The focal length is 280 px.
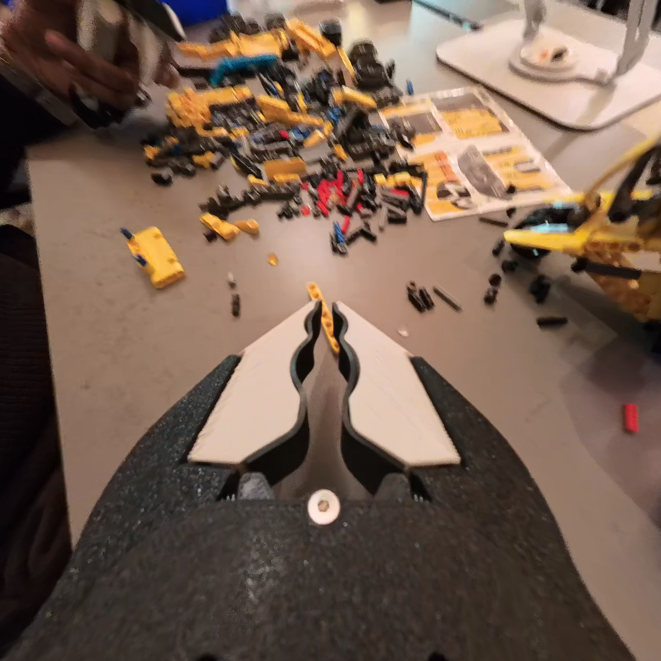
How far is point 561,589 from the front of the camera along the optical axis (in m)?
0.045

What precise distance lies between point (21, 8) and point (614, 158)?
21.14 inches

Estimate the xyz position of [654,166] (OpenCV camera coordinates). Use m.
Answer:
(0.156, -0.079, 0.133)

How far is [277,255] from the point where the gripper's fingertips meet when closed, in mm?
93

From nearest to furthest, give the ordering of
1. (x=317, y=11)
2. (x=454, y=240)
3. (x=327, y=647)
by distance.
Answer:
(x=327, y=647) → (x=454, y=240) → (x=317, y=11)

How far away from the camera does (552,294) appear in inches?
7.70

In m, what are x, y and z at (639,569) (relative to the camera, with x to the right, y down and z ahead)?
(0.142, 0.110, 0.127)

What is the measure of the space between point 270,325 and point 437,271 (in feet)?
0.427

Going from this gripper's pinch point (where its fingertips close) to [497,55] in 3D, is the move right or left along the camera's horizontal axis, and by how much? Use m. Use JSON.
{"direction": "right", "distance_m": 0.210}

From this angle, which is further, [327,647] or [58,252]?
[58,252]

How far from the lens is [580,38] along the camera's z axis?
36.4 centimetres

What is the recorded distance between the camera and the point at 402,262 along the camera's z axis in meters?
0.214

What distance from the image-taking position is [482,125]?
0.948ft

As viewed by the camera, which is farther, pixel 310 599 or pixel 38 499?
pixel 38 499

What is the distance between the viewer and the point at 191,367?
0.182 meters

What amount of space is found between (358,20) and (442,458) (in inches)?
24.14

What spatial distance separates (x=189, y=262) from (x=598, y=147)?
391 mm

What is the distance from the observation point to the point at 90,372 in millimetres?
183

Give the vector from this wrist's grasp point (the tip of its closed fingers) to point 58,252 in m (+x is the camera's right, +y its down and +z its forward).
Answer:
(-0.227, -0.051, 0.079)

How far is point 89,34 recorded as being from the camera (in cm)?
21.2

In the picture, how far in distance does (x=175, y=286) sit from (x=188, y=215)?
0.252 feet

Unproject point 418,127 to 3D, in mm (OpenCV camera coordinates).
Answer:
(93, -214, 292)

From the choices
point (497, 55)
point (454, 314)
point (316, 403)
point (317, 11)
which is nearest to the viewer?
point (316, 403)

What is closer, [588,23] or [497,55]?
[497,55]

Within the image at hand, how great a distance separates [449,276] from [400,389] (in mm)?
152

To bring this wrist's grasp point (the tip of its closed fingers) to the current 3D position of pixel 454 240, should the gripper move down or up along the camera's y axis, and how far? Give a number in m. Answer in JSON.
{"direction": "up", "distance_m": 0.058}

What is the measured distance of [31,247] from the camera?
30.7 cm
